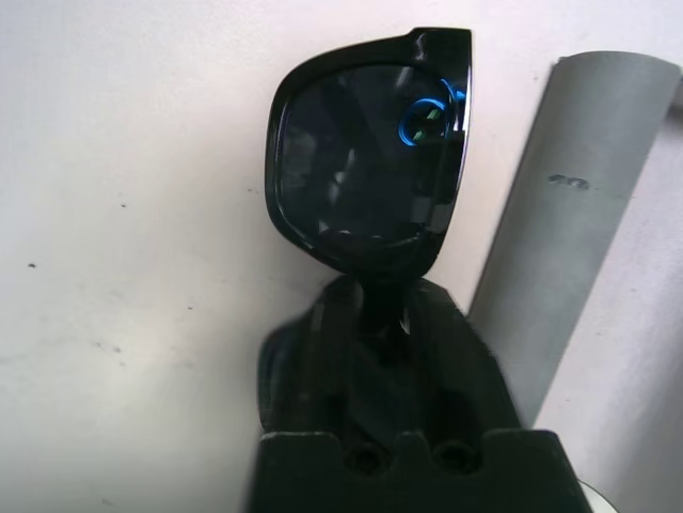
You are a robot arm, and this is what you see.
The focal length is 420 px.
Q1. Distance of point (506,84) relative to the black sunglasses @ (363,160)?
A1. 5.1 centimeters

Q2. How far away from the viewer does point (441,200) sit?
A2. 11.3 centimeters

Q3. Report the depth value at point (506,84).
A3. 12.4 centimeters

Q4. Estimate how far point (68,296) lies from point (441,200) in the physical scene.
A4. 10.9 centimeters

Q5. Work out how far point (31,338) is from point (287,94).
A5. 10.2 centimeters

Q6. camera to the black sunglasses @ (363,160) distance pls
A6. 11.2 centimeters

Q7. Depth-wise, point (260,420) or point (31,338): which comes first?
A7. point (31,338)

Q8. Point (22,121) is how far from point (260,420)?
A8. 11.1 centimeters

